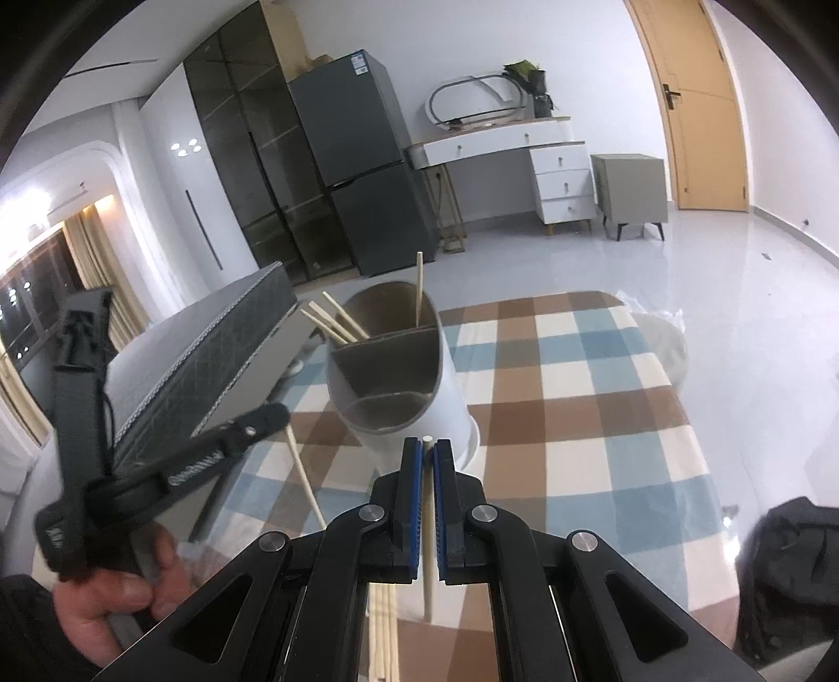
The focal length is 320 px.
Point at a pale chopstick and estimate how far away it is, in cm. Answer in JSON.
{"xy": [347, 337], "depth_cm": 29.6}
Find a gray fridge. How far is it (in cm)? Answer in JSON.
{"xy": [345, 100], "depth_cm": 127.7}
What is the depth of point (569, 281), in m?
1.271
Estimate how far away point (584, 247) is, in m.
1.516
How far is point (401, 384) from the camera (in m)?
0.295
